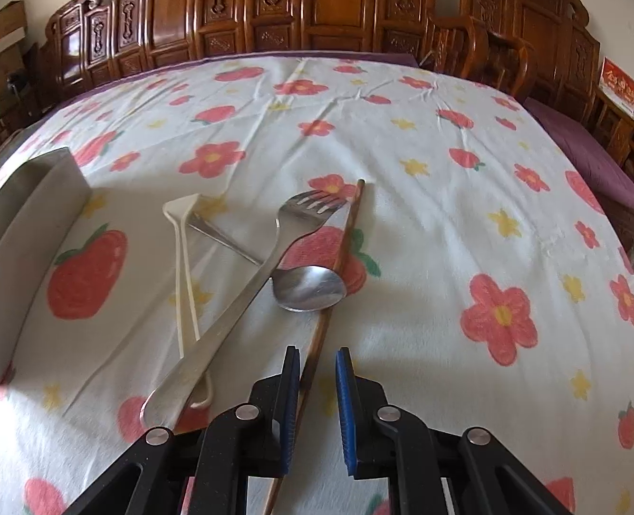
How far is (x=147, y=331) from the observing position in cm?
13.4

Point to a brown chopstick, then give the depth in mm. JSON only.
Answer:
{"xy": [338, 259], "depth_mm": 163}

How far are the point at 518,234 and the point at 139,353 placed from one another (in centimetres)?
25.7

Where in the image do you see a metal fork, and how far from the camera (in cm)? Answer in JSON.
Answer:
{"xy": [243, 292], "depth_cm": 14.4}

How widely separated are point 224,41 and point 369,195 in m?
1.162

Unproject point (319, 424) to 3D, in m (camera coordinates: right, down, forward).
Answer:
(0.001, 0.070, 0.110)

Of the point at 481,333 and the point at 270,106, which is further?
the point at 270,106

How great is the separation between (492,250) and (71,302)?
0.284 meters

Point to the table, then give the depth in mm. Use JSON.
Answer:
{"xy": [462, 193], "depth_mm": 204}

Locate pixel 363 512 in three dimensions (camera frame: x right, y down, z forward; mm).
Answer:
(19, 103, 85)

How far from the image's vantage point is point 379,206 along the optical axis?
0.190 m

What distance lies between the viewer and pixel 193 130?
0.266m

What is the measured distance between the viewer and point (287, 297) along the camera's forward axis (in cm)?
14.1

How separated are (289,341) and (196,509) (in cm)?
9.5

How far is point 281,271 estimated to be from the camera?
0.153 meters

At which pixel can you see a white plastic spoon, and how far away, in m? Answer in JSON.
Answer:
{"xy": [184, 269], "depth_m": 0.157}

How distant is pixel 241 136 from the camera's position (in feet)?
0.819

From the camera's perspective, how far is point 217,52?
0.933 m

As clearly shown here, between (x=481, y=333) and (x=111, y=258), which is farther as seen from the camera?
(x=111, y=258)

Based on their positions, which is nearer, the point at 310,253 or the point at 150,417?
the point at 150,417

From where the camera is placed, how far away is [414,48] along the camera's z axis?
0.837 metres

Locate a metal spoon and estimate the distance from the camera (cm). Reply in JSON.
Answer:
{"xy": [310, 288], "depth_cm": 14.0}
